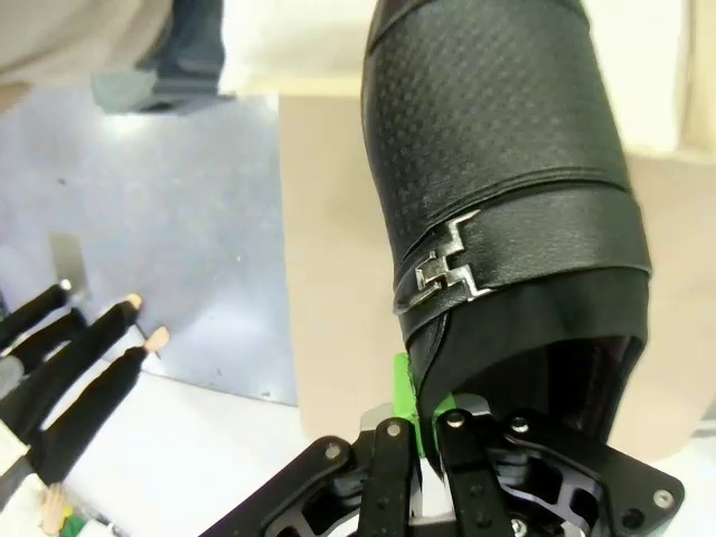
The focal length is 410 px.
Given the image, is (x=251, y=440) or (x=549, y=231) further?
(x=251, y=440)

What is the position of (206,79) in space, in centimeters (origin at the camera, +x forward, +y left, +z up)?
(103.3, 45.6, 57.1)

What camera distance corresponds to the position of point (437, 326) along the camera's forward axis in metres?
0.112

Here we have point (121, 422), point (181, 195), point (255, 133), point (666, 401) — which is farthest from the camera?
point (121, 422)

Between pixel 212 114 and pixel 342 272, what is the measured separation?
1.160m

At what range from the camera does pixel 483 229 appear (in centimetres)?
10.2

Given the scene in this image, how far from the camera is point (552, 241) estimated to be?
94 millimetres

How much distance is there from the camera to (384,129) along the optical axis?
12.9 centimetres

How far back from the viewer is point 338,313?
0.453m

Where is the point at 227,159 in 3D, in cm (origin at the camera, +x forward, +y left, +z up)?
(136.1, 48.2, 41.5)

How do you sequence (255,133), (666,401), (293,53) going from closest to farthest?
(293,53)
(666,401)
(255,133)

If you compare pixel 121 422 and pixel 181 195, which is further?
pixel 121 422

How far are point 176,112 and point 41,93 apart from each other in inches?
36.72

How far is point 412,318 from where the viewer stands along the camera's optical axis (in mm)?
122

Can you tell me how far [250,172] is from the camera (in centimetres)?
136.4

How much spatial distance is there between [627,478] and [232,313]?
1703 mm

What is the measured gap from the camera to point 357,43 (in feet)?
0.843

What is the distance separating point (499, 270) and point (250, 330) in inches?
65.90

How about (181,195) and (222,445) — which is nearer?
(181,195)

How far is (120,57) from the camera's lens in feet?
1.302

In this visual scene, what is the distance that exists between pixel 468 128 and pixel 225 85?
20.6 centimetres

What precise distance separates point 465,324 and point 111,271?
6.756ft

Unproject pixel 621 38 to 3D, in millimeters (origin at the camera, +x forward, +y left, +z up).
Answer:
(214, -187, 171)
